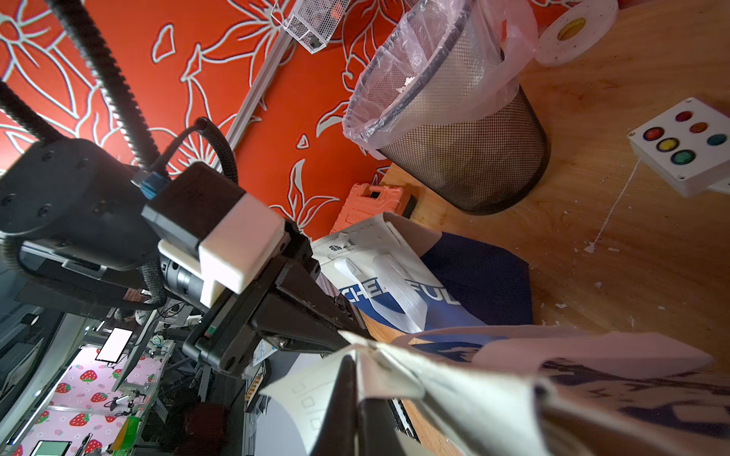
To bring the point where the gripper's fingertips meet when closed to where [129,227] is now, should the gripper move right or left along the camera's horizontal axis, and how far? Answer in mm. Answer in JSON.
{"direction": "left", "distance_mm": 137}

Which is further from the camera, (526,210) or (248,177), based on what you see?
(248,177)

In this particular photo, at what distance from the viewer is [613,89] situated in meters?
0.376

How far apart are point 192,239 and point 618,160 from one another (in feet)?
1.562

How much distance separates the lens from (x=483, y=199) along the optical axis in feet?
1.391

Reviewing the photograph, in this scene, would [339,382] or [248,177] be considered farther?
[248,177]

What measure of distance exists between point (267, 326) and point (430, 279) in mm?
150

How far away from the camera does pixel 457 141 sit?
13.29 inches

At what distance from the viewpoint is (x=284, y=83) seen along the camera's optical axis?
68.8 centimetres

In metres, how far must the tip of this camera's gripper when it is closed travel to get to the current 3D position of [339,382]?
0.019

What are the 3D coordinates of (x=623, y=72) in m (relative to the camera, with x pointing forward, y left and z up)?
(0.376, -0.394, 0.205)

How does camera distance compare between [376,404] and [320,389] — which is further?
[320,389]

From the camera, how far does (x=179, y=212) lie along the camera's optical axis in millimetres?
97

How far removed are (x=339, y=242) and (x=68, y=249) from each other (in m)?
0.211

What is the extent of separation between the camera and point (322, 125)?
758mm

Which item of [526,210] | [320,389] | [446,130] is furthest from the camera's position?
[526,210]

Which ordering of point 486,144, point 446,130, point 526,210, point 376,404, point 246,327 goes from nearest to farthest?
point 376,404
point 246,327
point 446,130
point 486,144
point 526,210

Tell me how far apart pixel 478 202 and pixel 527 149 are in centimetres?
9.9

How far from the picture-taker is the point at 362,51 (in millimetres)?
729

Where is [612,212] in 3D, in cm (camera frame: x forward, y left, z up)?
(31.6, -31.7, 1.1)

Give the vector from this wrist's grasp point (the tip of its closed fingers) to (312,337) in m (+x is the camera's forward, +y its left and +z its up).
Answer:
(0.066, 0.029, -0.017)

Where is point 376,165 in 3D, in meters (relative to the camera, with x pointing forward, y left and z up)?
(0.859, -0.065, 0.177)

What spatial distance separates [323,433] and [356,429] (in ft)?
0.036

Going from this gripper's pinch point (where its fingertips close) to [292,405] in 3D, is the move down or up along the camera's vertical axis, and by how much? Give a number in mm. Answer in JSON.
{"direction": "down", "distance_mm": 22}

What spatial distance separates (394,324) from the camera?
1.182ft

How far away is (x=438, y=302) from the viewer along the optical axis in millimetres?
273

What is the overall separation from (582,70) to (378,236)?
0.474 metres
